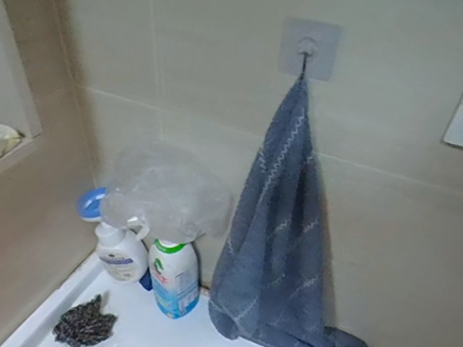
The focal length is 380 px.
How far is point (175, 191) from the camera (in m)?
0.466
